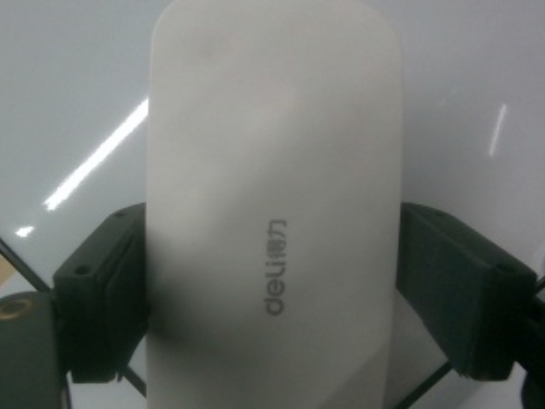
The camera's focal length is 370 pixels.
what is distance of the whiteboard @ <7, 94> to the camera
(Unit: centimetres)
10.0 cm
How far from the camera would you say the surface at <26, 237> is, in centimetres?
10.4 cm
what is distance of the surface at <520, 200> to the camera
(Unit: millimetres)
128 mm
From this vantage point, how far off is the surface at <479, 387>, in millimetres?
145 mm
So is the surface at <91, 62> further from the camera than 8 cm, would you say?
Yes
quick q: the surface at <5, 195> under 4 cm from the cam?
No
